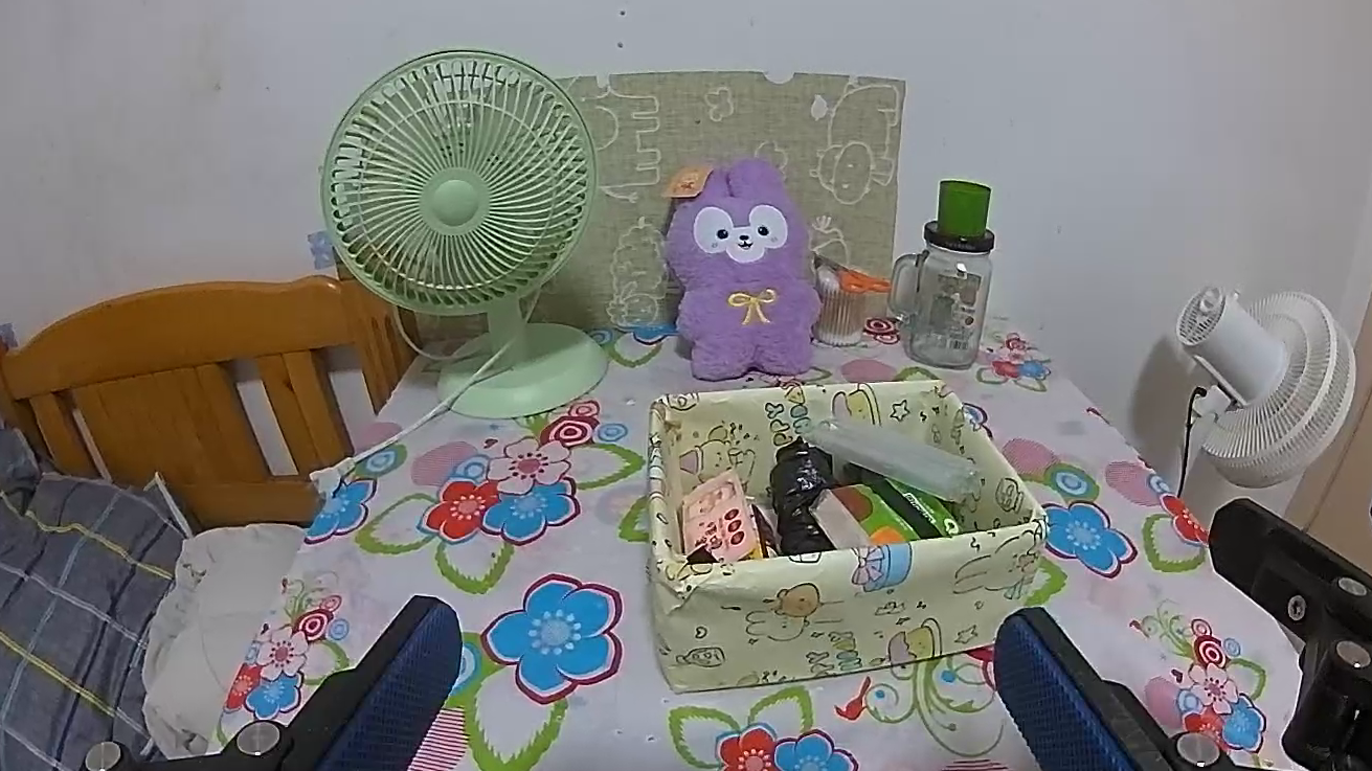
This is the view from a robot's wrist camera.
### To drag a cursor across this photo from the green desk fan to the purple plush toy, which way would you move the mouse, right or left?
right

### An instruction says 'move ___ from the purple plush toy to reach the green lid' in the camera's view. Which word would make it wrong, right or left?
left

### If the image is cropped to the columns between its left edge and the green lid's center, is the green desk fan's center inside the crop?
yes

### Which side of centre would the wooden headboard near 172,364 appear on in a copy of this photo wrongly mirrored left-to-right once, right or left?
right

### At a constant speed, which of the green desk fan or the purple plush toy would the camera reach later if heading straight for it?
the purple plush toy

